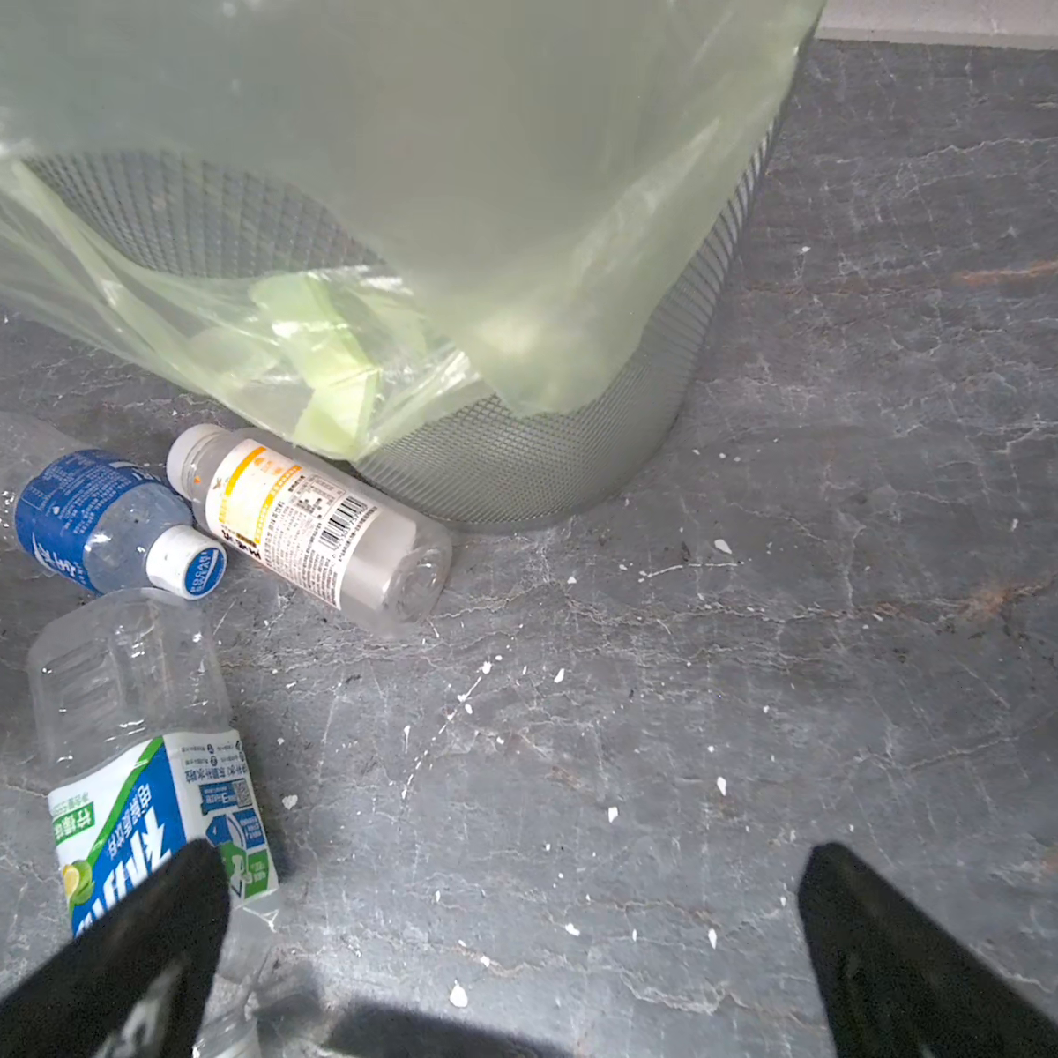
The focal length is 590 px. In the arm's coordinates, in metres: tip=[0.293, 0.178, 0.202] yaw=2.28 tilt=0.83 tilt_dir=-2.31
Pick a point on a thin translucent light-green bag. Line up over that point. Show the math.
Thin translucent light-green bag: at (521, 145)
Going straight down, the gripper lands at: (567, 799)
Offset right in the image ≈ 0.009 m (measured in the arm's xy plane; from this camera angle, the point appears left of the landing spot)
Offset up in the image ≈ 0.089 m
Image right, in the arm's axes = (cos(yaw), sin(yaw)) = (cos(2.28), sin(2.28)) = (-0.651, 0.759)
Image up, in the arm's axes = (-sin(yaw), cos(yaw)) = (-0.759, -0.651)
Move = offset right × image right + offset up × image up = 0.009 × (-0.651, 0.759) + 0.089 × (-0.759, -0.651) = (-0.073, -0.051) m
Target = tip + move = (0.293, 0.178) + (-0.073, -0.051) = (0.220, 0.127) m
Distance to move = √((-0.073)² + (-0.051)²) = 0.089 m
Lined up to begin with (within 0.02 m)? 0.089 ≥ 0.02, so no
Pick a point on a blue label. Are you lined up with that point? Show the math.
Blue label: at (86, 479)
Going straight down, the gripper lands at: (567, 799)
Offset right in the image ≈ -0.227 m
Offset up in the image ≈ 0.139 m
Image right, in the arm's axes = (cos(yaw), sin(yaw)) = (cos(2.28), sin(2.28)) = (-0.651, 0.759)
Image up, in the arm's axes = (-sin(yaw), cos(yaw)) = (-0.759, -0.651)
Move = offset right × image right + offset up × image up = -0.227 × (-0.651, 0.759) + 0.139 × (-0.759, -0.651) = (0.042, -0.263) m
Target = tip + move = (0.293, 0.178) + (0.042, -0.263) = (0.335, -0.085) m
Distance to move = √(0.042² + (-0.263)²) = 0.266 m
Lined up (within 0.02 m)? 0.266 ≥ 0.02, so no
